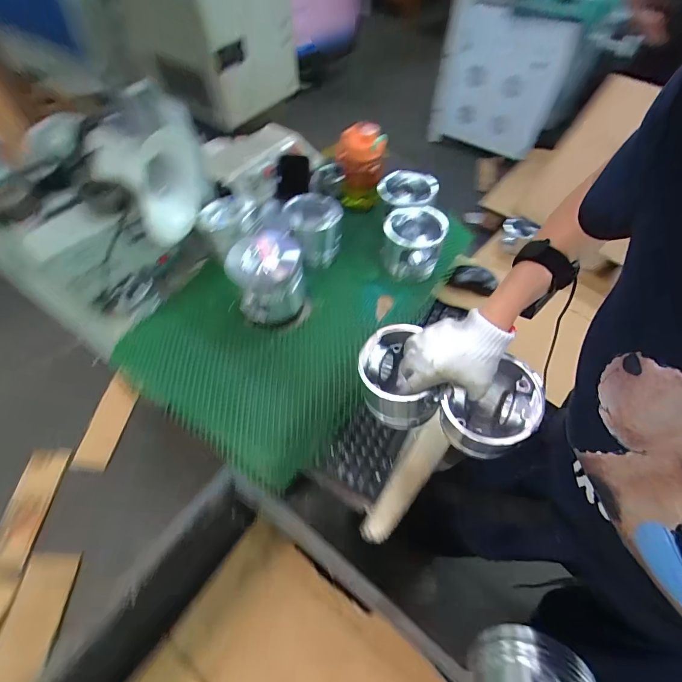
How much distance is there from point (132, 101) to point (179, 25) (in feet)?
1.166

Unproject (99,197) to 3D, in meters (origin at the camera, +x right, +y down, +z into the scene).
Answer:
(-0.409, -0.242, 0.591)

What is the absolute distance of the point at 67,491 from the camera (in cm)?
121.2

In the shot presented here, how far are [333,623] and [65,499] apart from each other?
3.482 ft

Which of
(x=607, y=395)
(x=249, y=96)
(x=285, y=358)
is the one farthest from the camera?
(x=285, y=358)

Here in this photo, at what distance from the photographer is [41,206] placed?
605 millimetres

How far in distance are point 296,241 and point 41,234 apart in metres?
0.438

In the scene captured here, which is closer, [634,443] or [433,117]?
[634,443]

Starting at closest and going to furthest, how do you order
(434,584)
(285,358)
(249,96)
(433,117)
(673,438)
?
(673,438) → (249,96) → (285,358) → (434,584) → (433,117)

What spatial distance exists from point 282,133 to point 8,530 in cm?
144.1

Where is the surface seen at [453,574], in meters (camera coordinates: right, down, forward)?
(0.365, 0.755, 1.131)

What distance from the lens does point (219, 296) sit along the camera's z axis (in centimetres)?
78.7

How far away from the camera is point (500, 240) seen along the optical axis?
1.359m

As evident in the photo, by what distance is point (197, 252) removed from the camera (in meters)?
0.710

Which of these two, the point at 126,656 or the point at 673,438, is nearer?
the point at 673,438

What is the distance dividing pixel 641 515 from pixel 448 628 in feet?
2.616

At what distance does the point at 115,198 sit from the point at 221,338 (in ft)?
0.983

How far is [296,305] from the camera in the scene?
60.6 centimetres

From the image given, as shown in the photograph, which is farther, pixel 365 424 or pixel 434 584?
pixel 434 584

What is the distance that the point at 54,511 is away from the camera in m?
1.176

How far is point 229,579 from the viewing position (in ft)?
2.339

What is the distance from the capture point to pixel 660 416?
0.648 ft

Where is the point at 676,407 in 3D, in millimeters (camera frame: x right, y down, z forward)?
(184, 37, 192)
